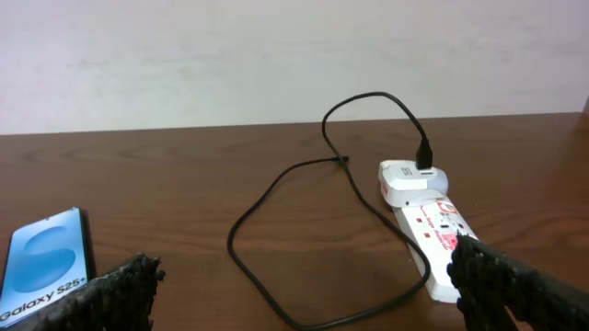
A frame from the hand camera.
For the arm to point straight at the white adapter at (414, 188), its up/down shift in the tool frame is 87 millimeters down.
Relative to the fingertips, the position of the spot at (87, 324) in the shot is lower.
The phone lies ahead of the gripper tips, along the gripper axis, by 172 millimeters.
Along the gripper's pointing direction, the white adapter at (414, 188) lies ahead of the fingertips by 213 millimeters.
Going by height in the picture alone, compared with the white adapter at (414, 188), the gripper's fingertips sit lower.
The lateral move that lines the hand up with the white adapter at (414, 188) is 132 millimeters right.
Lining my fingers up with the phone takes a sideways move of 261 millimeters left.
